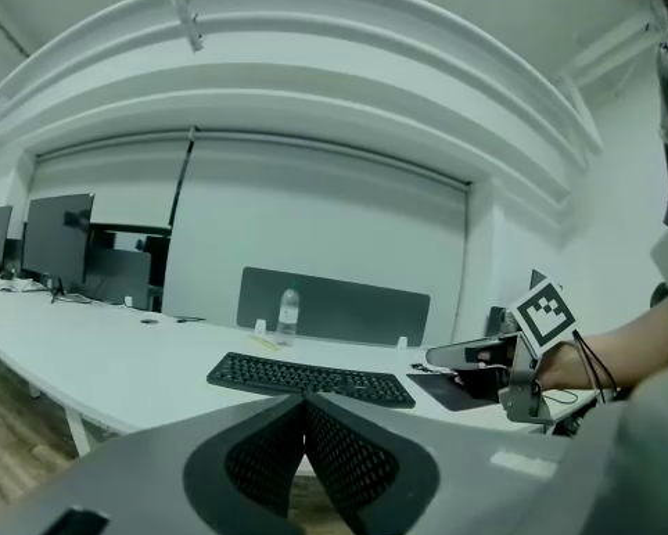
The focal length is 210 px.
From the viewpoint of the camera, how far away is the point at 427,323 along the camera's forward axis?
1191mm

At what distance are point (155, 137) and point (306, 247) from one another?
1.214 m

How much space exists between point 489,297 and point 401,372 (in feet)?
2.703

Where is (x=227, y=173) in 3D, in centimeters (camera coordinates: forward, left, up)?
(103.8, 57.7, 53.8)

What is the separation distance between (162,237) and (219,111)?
761 millimetres

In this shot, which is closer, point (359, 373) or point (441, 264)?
point (359, 373)

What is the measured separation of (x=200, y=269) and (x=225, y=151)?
700mm

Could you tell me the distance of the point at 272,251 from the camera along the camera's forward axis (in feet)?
3.452

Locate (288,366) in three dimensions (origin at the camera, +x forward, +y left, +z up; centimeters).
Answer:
(46.4, 10.6, -24.1)

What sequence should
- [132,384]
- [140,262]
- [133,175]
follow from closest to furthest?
1. [132,384]
2. [140,262]
3. [133,175]

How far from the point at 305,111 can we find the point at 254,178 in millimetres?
439

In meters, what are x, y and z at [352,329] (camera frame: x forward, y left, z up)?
(0.823, -0.078, -0.248)

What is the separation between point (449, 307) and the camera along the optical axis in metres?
1.229

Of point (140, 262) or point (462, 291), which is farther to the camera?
point (462, 291)

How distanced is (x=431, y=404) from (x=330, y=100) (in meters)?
1.344

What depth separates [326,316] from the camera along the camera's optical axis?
0.803m

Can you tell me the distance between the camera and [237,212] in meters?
1.033

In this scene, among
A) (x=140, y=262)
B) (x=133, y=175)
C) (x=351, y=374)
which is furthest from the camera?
(x=133, y=175)

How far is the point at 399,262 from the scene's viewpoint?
3.879 feet

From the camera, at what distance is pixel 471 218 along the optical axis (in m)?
1.269

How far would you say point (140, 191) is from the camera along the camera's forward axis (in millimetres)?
926

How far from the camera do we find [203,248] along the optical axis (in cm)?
98.2

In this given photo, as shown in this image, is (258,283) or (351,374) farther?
(258,283)
